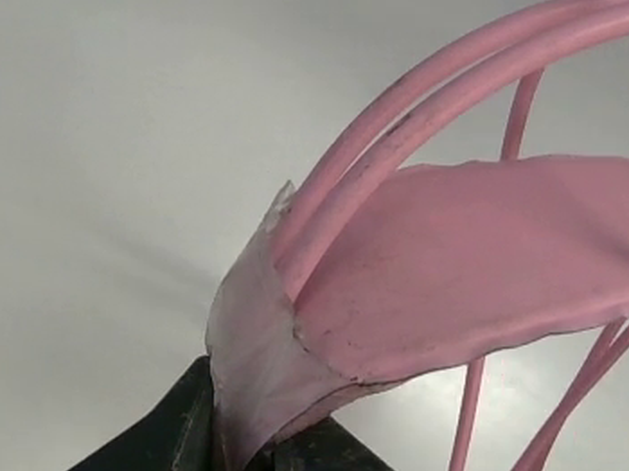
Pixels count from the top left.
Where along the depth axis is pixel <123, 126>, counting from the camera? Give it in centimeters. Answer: 35.3 cm
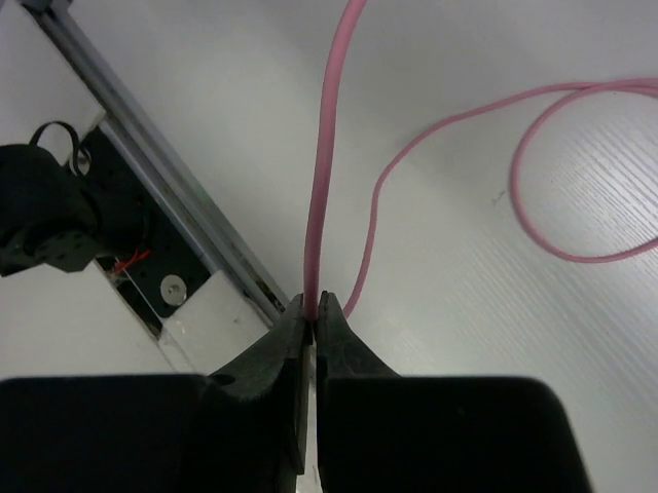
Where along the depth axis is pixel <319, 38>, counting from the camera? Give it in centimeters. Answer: 33.7 cm
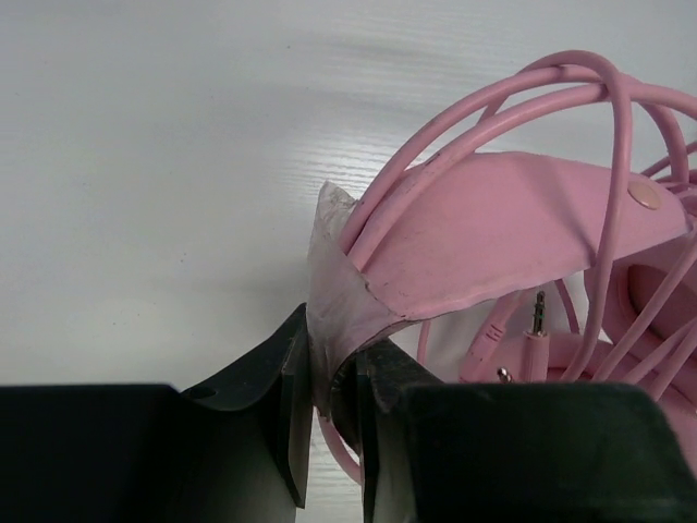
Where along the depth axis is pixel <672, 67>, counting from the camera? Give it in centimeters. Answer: 28.8 cm
